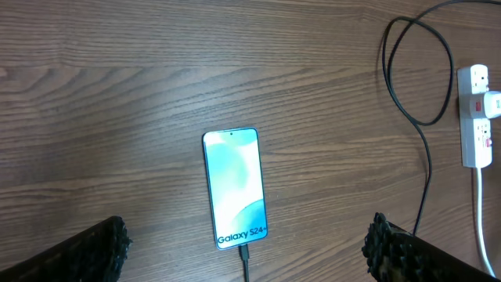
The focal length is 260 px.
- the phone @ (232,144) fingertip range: 25 cm
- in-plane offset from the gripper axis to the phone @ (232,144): left: 3 cm, down: 8 cm
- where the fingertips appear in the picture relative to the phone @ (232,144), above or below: below
